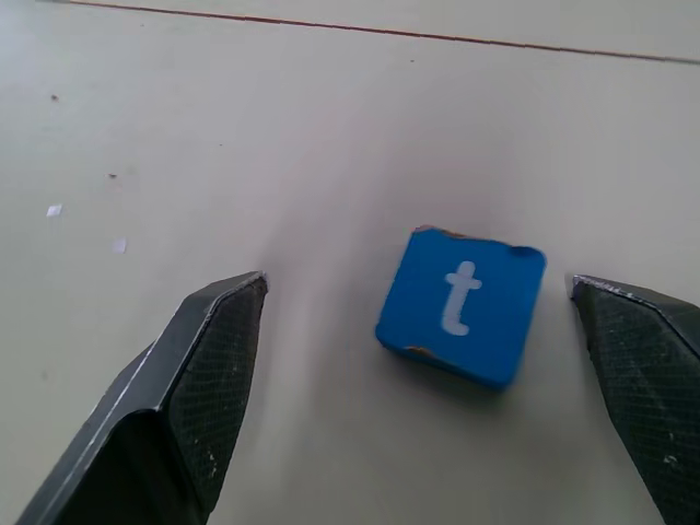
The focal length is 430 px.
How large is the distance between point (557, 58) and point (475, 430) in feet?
0.393

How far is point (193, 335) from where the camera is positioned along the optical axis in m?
0.067

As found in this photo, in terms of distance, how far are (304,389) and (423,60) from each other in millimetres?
115

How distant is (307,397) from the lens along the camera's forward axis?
9.8 cm

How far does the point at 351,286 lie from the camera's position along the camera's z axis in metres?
0.110

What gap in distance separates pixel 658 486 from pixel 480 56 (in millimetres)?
129

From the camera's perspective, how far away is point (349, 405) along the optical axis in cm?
9.6

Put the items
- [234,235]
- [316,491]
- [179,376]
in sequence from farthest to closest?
[234,235] → [316,491] → [179,376]

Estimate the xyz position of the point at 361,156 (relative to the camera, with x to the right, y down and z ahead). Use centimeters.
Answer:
(0.5, -3.2, 12.9)

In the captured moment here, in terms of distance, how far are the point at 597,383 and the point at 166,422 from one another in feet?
0.284

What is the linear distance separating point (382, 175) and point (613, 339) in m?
0.072

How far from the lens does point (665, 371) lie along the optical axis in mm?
67

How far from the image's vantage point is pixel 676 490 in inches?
2.66

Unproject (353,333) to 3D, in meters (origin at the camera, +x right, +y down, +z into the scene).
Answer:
(0.002, 0.017, 0.105)

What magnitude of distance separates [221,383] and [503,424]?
0.059 metres

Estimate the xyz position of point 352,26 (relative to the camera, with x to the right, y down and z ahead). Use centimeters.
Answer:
(0.3, -8.9, 16.1)

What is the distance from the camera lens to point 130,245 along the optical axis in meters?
0.126

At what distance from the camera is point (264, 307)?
11.0 cm

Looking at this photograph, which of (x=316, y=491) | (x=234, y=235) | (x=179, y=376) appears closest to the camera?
(x=179, y=376)

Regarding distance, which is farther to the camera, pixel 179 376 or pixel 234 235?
pixel 234 235

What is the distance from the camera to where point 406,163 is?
0.413 ft

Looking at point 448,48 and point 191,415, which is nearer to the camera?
point 191,415

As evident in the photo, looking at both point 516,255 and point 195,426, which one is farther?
point 516,255
